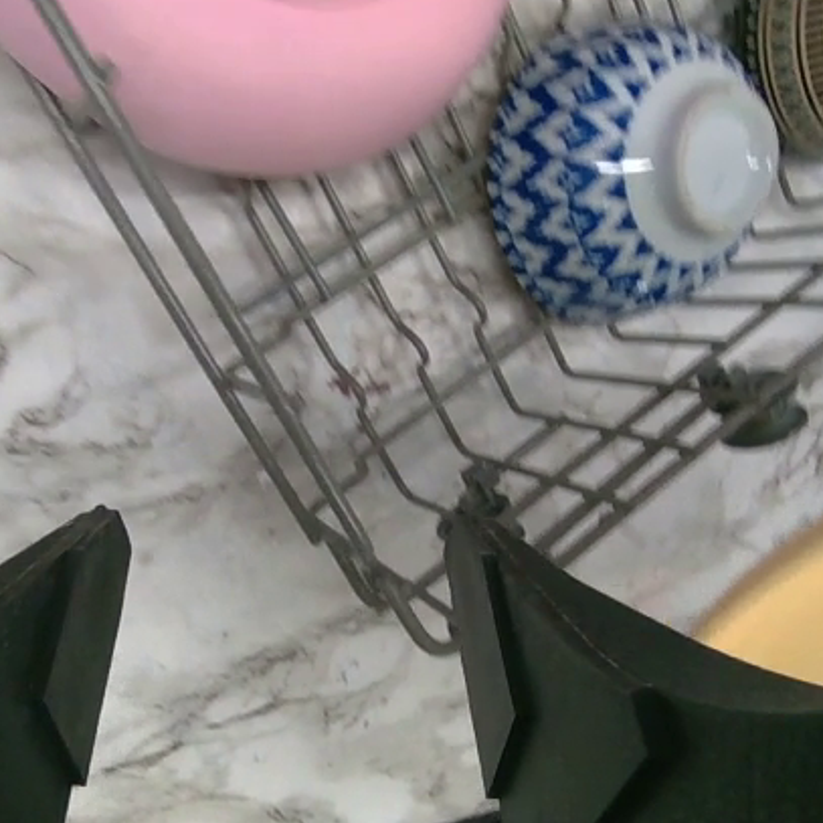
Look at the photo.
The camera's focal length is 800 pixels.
Where is the blue-white patterned bowl at (631, 164) left-right relative to the gripper fingers, and how far? Roughly is fine.
Answer:
Right 4 inches
Forward gap along the tool axis between gripper tips and the blue-white patterned bowl at (631, 164)? Roughly is fine.
Answer:
Approximately 6 inches
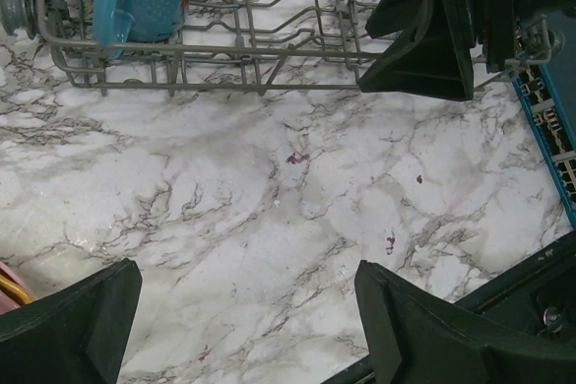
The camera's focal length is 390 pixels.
Where is the blue mug at (139, 11) left-right relative to the gripper fingers, and how far? Roughly is fine.
Answer:
Left 4 inches
Forward gap along the tool axis between gripper tips and the blue mug at (139, 11)? Roughly is fine.
Answer:
Approximately 10 inches
